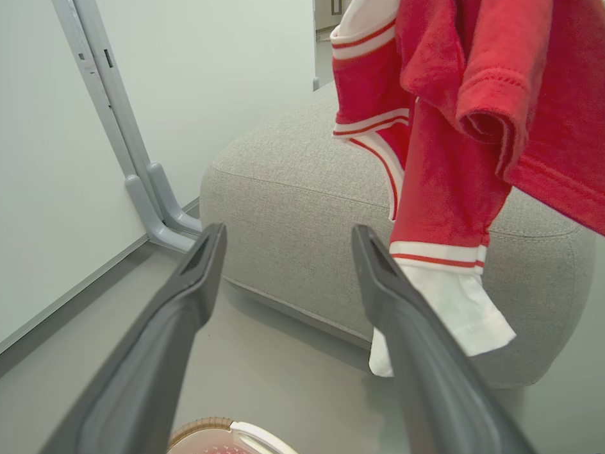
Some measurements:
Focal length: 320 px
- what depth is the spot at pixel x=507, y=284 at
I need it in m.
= 0.337
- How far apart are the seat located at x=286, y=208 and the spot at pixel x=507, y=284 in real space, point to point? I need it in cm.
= 26.7
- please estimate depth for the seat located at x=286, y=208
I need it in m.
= 0.431
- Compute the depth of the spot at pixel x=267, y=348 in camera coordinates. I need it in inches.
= 23.4
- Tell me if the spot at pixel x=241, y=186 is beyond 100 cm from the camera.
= no
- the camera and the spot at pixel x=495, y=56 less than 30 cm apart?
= yes
